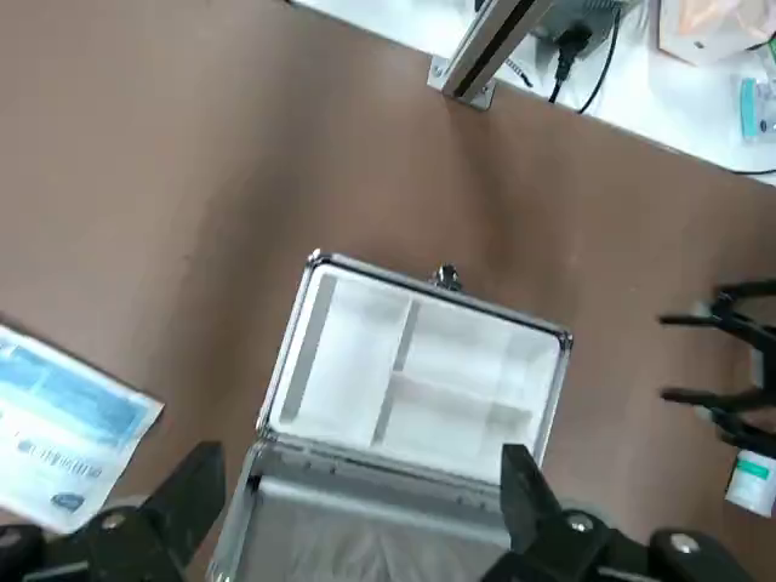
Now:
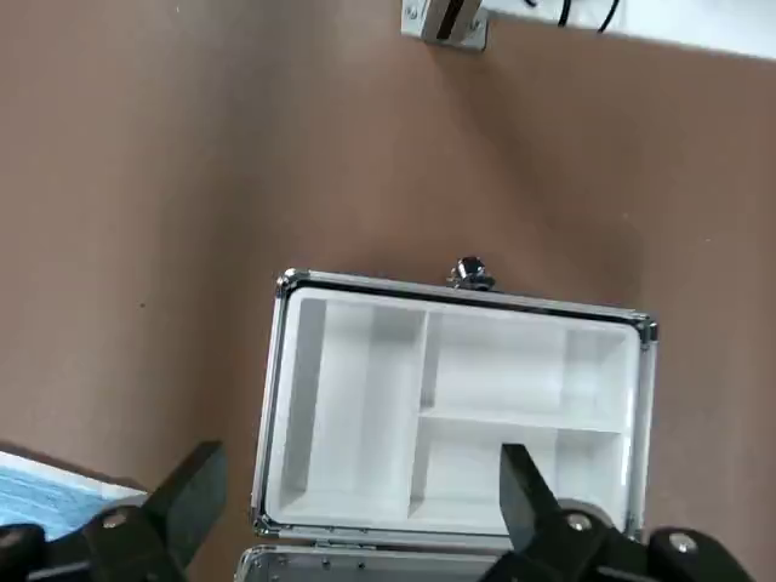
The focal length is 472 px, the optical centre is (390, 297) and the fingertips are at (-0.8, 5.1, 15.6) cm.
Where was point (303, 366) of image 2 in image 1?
[313, 322]
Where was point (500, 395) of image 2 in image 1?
[452, 372]
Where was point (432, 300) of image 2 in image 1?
[416, 291]
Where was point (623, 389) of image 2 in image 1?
[542, 385]
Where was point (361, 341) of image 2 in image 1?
[358, 312]
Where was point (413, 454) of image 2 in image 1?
[381, 403]
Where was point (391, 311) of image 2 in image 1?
[384, 293]
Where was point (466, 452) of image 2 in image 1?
[420, 410]
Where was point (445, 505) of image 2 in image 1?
[398, 444]
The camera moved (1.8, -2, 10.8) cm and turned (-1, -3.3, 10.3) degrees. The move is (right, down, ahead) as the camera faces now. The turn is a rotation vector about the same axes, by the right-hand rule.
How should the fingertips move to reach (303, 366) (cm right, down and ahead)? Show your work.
Match in image 1: (313, 322)
Lens distortion: small
Without the rotation = (313, 322) rotated by (1, 3.3, -10.3) degrees = (346, 324)
Disparity in x = 346 - 303 = 43 px
Pixels from centre = 346 - 390 = -44 px
Depth = (focal length * move right - pixels from centre * move ahead) / disparity = (472 * 1.8 - (-44) * 10.8) / 43 = (849.6 - (-475.2)) / 43 = 1324.8 / 43 = 30.8 cm
Right of the camera = (x - centre x) * depth / focal length = (303 - 390) * 30.8 / 472 = -5.7 cm
Down from the camera = (y - centre y) * depth / focal length = (366 - 297) * 30.8 / 472 = 4.5 cm
From the fingertips = (right, down, depth) - fingertips = (-5.7, 4.5, 30.8) - (-0.8, 5.1, 15.6) = (-4.9, -0.6, 15.2) cm
Between the fingers? no
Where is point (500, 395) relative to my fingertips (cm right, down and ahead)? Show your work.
Match in image 1: (452, 372)
Lens distortion: small
Without the rotation = (452, 372) rotated by (1, 3.3, -10.3) degrees = (491, 350)
Disparity in y = 350 - 395 = -45 px
Pixels from centre = 350 - 297 = 53 px
Depth = (focal length * move down - pixels from centre * move ahead) / disparity = (472 * (-2) - 53 * 10.8) / (-45) = (-944 - 572.4) / (-45) = -1516.4 / (-45) = 33.7 cm
Right of the camera = (x - centre x) * depth / focal length = (500 - 390) * 33.7 / 472 = 7.9 cm
Down from the camera = (y - centre y) * depth / focal length = (395 - 297) * 33.7 / 472 = 7.0 cm
From the fingertips = (right, down, depth) - fingertips = (7.9, 7.0, 33.7) - (-0.8, 5.1, 15.6) = (8.7, 1.9, 18.1) cm
Between the fingers? no
